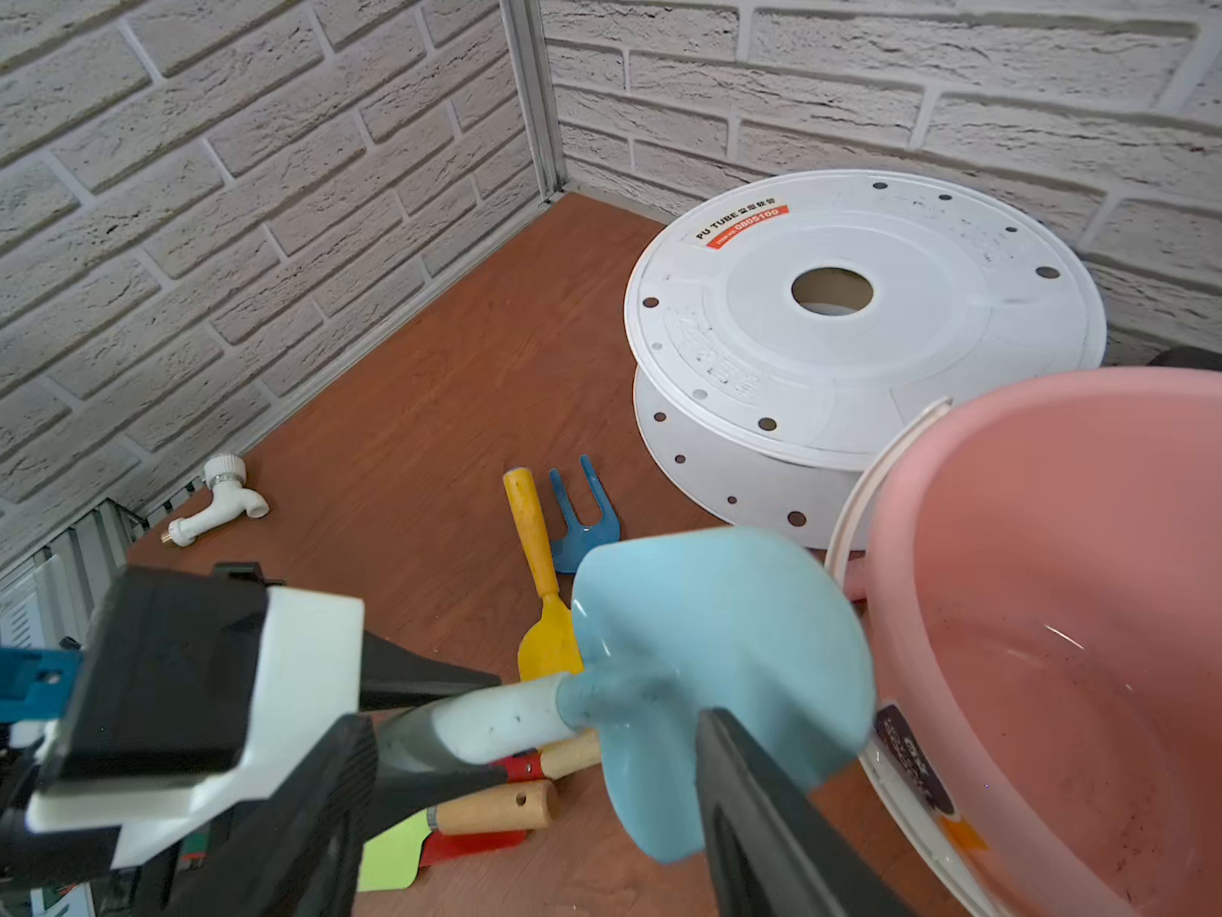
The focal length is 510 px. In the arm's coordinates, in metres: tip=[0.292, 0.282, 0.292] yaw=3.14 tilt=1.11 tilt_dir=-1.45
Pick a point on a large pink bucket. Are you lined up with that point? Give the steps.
Large pink bucket: pixel (1078, 578)
Spot straight below the gripper: (648, 825)
Gap right in the image ≈ 0.225 m
Gap up in the image ≈ 0.089 m
Image right, in the arm's axes = (cos(yaw), sin(yaw)) = (cos(3.14), sin(3.14)) = (-1.000, 0.002)
Image up, in the arm's axes = (-sin(yaw), cos(yaw)) = (-0.002, -1.000)
Move = gap right × image right + gap up × image up = 0.225 × (-1.000, 0.002) + 0.089 × (-0.002, -1.000) = (-0.225, -0.089) m
New position = tip + move = (0.292, 0.282) + (-0.225, -0.089) = (0.067, 0.193) m
Distance to move = √((-0.225)² + (-0.089)²) = 0.242 m
Lined up (within 0.02 m)? 0.242 ≥ 0.02, so no
